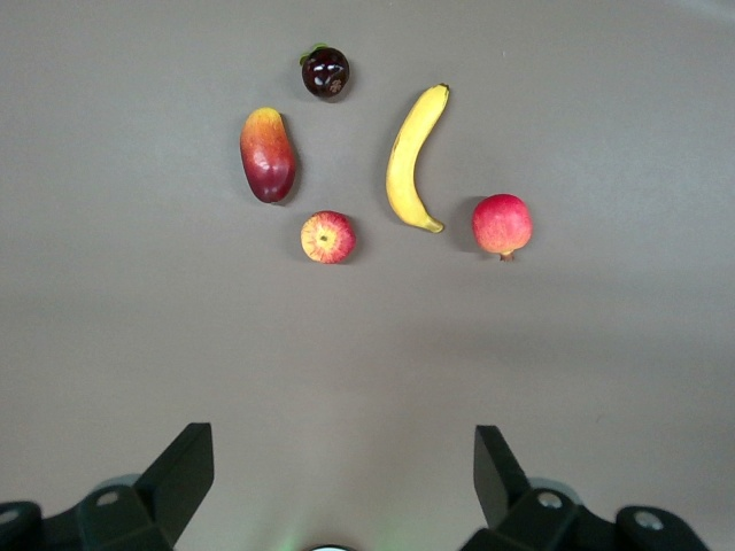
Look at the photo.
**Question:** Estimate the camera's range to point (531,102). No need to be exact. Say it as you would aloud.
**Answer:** Twenty-three inches

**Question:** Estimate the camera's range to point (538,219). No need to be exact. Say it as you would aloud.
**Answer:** Twenty-four inches

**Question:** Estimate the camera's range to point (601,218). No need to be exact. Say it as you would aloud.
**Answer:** Twenty-four inches

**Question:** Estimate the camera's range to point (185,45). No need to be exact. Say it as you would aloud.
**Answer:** Twenty-three inches

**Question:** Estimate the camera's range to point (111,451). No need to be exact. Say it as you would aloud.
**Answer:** Twenty-eight inches

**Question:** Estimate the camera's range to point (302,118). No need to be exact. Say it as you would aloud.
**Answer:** Twenty-four inches

